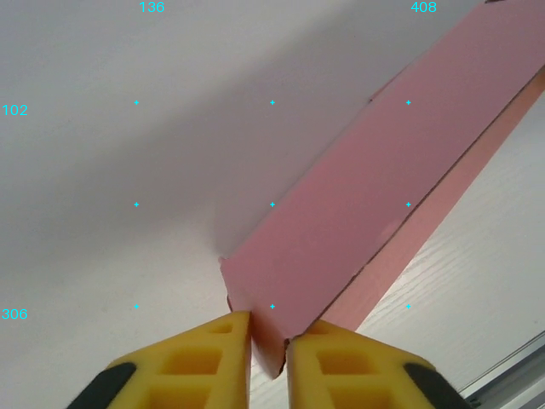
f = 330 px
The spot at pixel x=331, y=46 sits 225 millimetres from the camera.
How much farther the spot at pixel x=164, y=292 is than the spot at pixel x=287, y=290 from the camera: 120 millimetres.
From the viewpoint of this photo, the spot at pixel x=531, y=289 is 243 millimetres away.
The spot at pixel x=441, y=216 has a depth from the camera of 228 millimetres.
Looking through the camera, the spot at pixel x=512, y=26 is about 112 millimetres away.
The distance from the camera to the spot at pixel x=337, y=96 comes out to 225 millimetres.
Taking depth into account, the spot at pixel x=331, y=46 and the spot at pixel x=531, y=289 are 228 millimetres apart.
